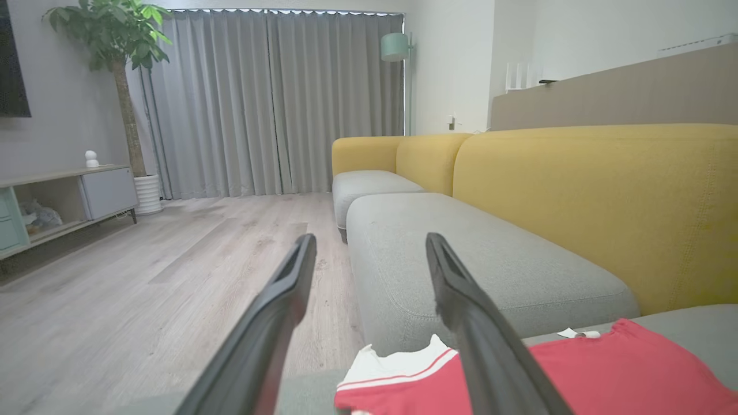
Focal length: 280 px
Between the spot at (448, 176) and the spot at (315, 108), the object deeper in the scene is the spot at (315, 108).
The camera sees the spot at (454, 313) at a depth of 8 centimetres.
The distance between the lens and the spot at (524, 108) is 143 centimetres.
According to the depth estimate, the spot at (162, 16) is 284 centimetres from the camera.
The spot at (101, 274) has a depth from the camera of 142 centimetres.
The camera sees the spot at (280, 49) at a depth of 311 centimetres.
